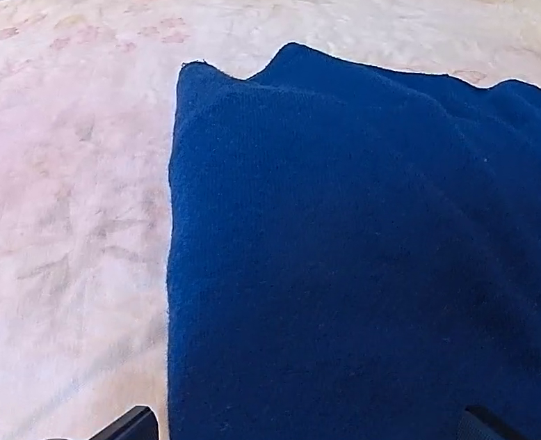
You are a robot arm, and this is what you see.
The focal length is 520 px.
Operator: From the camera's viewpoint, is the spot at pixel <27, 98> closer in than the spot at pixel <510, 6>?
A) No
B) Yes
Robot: B
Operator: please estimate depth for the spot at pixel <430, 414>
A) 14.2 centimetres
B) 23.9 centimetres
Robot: A
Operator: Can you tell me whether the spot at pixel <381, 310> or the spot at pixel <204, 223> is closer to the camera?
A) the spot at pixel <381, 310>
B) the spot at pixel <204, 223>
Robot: A
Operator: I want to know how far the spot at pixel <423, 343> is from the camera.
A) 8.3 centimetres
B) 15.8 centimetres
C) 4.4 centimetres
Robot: B
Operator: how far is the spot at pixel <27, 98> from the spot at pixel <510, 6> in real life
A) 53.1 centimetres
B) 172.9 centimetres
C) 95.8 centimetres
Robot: A
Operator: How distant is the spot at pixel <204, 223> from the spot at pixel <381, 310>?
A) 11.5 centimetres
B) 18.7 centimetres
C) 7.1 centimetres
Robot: C
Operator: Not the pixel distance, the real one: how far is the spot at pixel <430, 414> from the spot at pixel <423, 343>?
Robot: 2.4 centimetres
